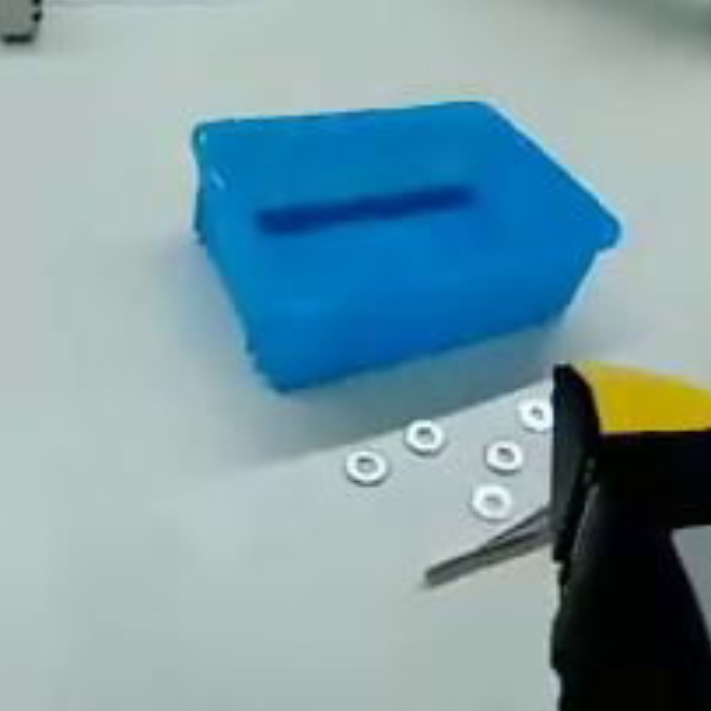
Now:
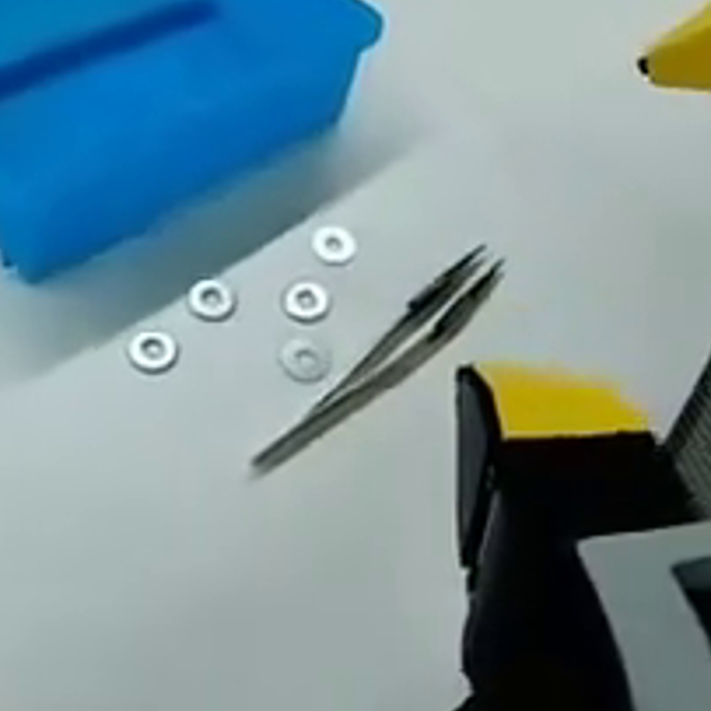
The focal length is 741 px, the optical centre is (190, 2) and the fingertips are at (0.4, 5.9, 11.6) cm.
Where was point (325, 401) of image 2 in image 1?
[501, 537]
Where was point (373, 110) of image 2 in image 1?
[597, 307]
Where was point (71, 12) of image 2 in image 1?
[354, 174]
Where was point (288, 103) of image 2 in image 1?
[525, 286]
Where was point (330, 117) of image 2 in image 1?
[559, 305]
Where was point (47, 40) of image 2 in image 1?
[330, 193]
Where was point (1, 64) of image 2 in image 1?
[284, 206]
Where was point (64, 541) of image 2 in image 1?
[249, 609]
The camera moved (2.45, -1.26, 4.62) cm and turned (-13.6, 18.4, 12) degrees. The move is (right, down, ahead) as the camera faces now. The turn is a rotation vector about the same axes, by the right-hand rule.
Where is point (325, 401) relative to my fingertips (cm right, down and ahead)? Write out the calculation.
Same point in image 1: (501, 537)
Lens distortion: too large to triangulate
Depth by eye ≈ 20.5 cm
Right of the camera ≈ 4.2 cm
Down from the camera ≈ 12.5 cm
From the fingertips = (right, down, depth) - fingertips = (4.2, 12.5, 20.5) - (0.4, 5.9, 11.6) = (3.8, 6.6, 8.9) cm
Between the fingers? no
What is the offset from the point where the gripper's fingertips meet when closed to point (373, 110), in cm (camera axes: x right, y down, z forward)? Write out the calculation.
Same point in image 1: (597, 307)
Lens distortion: too large to triangulate
Depth by eye ≈ 32.2 cm
Right of the camera ≈ 8.1 cm
Down from the camera ≈ 4.8 cm
From the fingertips = (right, down, depth) - fingertips = (8.1, 4.8, 32.2) - (0.4, 5.9, 11.6) = (7.7, -1.1, 20.6) cm
Between the fingers? no
